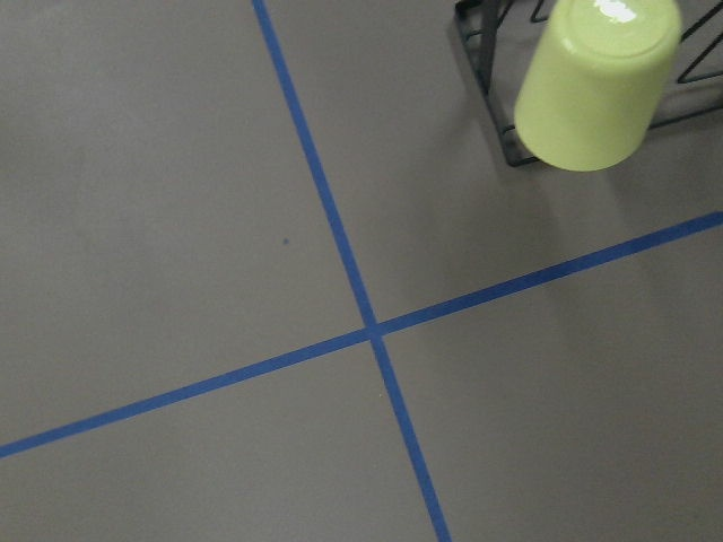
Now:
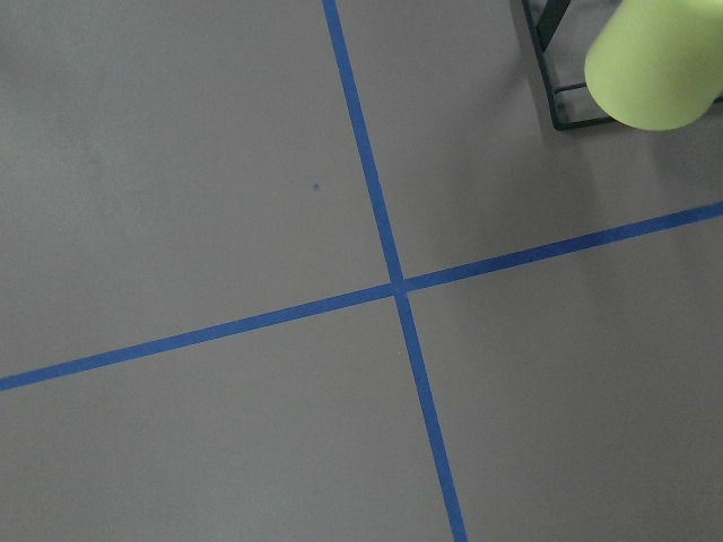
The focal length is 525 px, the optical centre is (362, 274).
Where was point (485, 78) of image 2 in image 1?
[437, 123]
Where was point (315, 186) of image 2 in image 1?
[287, 243]
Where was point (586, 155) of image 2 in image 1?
[543, 187]
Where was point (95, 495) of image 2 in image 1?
out of view
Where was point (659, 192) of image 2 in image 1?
[620, 217]
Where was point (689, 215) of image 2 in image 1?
[653, 237]
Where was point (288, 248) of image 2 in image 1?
[268, 303]
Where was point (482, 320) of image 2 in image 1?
[456, 357]
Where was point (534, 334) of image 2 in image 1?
[508, 368]
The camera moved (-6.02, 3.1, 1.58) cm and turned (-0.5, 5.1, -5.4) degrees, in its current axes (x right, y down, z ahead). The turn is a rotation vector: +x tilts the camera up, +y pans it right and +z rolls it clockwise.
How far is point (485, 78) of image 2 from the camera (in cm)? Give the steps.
In image 1: (437, 123)
Lens distortion: small
With the camera's turn undone = (437, 123) rotated by (0.5, -5.1, 5.4) degrees = (404, 125)
Shift in x = 404 - 485 = -81 px
Pixels from centre = 404 - 362 = 42 px
Depth = (focal length * move right - pixels from centre * move ahead) / shift = (525 * (-6.02) - 42 * 1.58) / (-81) = (-3160.5 - 66.36) / (-81) = -3226.86 / (-81) = 39.8 cm
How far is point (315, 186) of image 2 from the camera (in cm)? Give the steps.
In image 1: (287, 243)
Lens distortion: small
With the camera's turn undone = (287, 243) rotated by (0.5, -5.1, 5.4) degrees = (242, 229)
Shift in x = 242 - 315 = -73 px
Pixels from centre = 242 - 362 = -120 px
Depth = (focal length * move right - pixels from centre * move ahead) / shift = (525 * (-6.02) - (-120) * 1.58) / (-73) = (-3160.5 - (-189.6)) / (-73) = -2970.9 / (-73) = 40.7 cm
